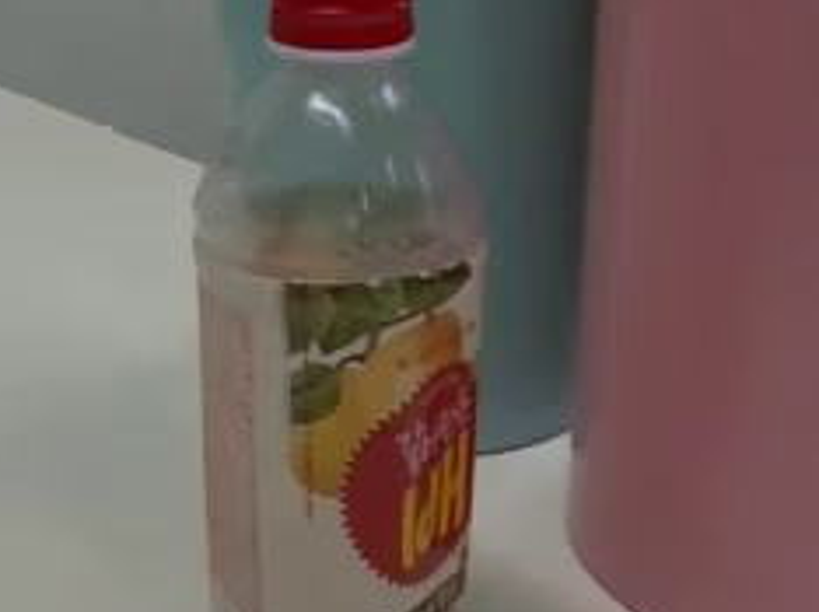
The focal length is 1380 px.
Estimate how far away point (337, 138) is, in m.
0.290
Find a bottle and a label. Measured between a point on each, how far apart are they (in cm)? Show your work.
Bottle: at (341, 260), depth ≈ 29.0 cm
Label: at (334, 456), depth ≈ 31.2 cm
Offset across the image ≈ 4.3 cm
Depth offset = 31.2 - 29.0 = 2.2 cm
Straight-line distance = sqrt(offset across the image^2 + depth offset^2) = sqrt(4.3^2 + 2.2^2) = 4.8 cm
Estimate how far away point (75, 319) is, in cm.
61.8
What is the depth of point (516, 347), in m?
0.487
